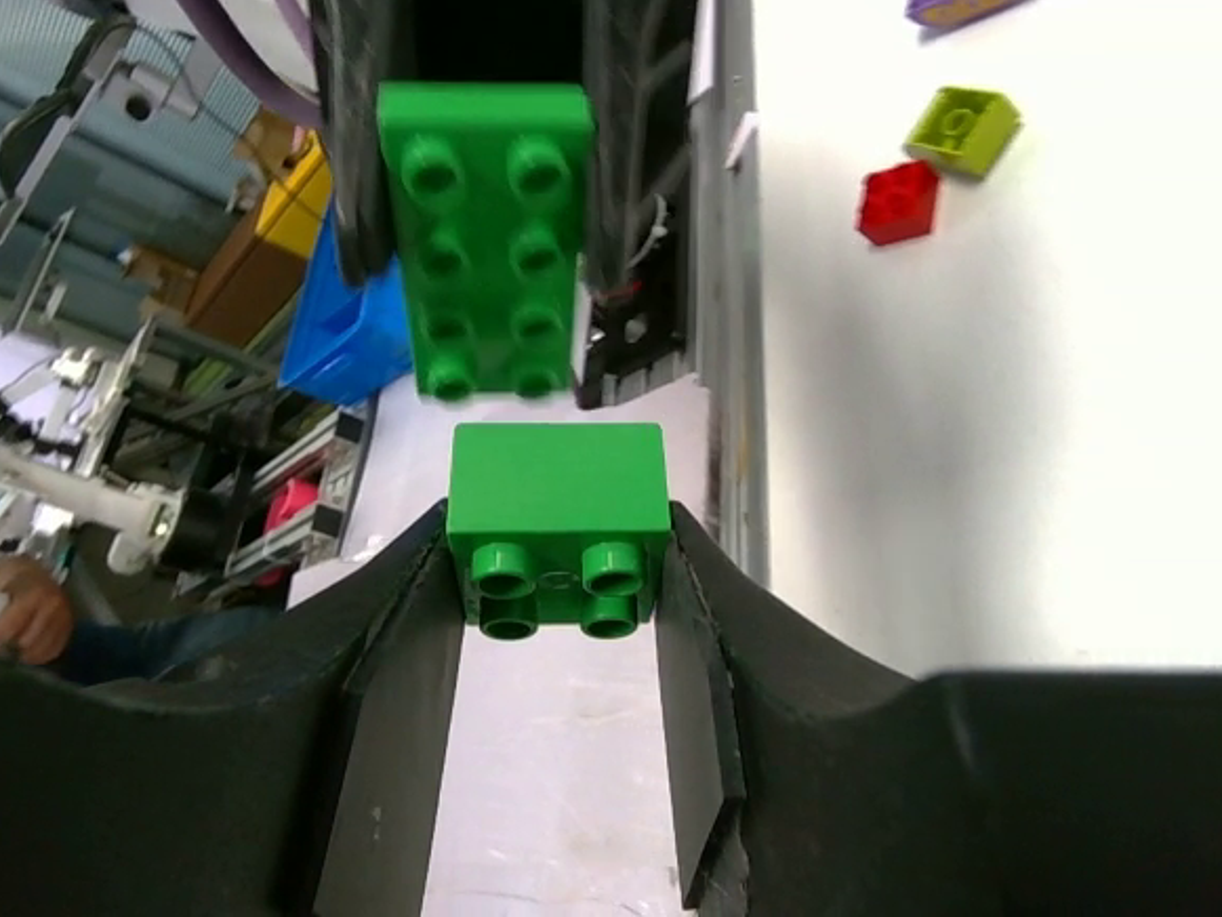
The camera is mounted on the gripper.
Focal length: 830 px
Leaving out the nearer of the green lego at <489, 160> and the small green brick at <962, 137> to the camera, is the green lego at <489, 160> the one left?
no
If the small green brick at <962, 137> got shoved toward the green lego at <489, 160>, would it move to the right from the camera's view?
no
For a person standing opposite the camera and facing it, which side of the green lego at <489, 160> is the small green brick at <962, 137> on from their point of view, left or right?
left
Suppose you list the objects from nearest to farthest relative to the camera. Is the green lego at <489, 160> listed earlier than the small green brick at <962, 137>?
yes
